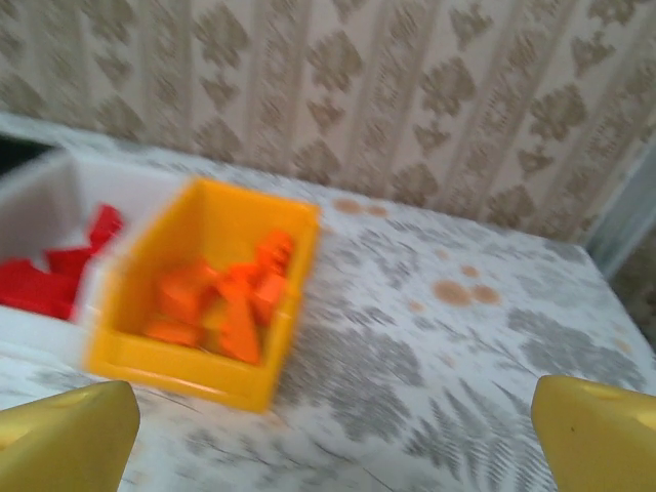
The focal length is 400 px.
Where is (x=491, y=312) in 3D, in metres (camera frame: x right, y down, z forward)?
(0.166, 0.069, 0.413)

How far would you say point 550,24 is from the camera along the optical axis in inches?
17.28

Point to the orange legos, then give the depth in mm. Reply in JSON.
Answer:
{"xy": [239, 320], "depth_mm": 296}

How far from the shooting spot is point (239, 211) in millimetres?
357

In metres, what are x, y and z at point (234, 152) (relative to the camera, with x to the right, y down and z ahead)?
(-0.137, -0.132, 0.565)

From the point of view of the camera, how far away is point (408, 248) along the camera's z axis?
0.478 metres

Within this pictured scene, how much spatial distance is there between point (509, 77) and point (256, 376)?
44.6cm

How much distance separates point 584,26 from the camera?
437 millimetres

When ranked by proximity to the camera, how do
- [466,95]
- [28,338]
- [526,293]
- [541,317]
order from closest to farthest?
[28,338] < [541,317] < [526,293] < [466,95]

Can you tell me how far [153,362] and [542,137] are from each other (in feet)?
1.676

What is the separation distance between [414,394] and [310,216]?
0.554 ft

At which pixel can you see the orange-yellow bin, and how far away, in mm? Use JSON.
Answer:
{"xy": [185, 374], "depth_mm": 248}

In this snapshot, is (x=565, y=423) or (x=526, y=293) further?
(x=526, y=293)

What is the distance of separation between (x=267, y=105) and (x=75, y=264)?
12.19 inches

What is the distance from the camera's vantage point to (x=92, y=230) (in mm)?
354

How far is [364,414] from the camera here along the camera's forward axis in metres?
0.292

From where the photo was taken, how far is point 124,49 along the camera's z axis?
1.649 feet

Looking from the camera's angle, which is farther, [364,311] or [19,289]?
[364,311]

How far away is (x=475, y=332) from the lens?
1.259ft
